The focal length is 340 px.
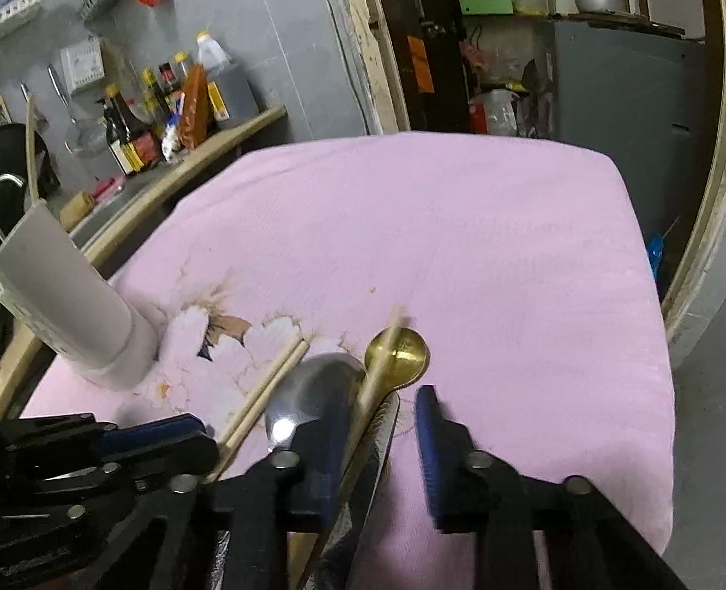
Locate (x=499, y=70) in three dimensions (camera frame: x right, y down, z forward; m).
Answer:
(0.672, -1.150, 1.313)

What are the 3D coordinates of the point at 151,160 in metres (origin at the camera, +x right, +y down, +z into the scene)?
(-0.534, -0.345, 0.675)

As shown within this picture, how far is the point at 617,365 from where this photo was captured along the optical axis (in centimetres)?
11.4

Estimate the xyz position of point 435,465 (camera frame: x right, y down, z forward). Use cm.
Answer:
(1.9, 4.4, 7.7)

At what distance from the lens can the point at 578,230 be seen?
17.6cm

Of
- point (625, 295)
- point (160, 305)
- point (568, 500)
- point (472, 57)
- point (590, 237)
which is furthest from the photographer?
point (472, 57)

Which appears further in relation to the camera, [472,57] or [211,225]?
[472,57]

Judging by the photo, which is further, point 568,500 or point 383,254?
point 383,254

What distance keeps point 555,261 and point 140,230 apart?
0.552m

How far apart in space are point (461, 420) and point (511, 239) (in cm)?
11.5

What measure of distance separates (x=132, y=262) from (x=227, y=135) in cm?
42.3

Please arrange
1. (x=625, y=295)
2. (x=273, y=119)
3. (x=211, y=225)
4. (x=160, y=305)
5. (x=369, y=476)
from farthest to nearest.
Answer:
(x=273, y=119) → (x=211, y=225) → (x=160, y=305) → (x=625, y=295) → (x=369, y=476)

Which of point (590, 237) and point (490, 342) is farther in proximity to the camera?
point (590, 237)

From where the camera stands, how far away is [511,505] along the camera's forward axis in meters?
0.059

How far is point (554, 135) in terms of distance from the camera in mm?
822

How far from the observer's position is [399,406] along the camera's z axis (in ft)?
0.435

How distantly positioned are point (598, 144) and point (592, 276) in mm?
881

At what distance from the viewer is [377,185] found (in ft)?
0.846

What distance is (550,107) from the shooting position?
832mm

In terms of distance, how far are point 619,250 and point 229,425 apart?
235mm

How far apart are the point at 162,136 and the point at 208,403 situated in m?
0.853

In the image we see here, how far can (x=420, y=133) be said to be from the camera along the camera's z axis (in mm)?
316

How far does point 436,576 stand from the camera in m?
0.081
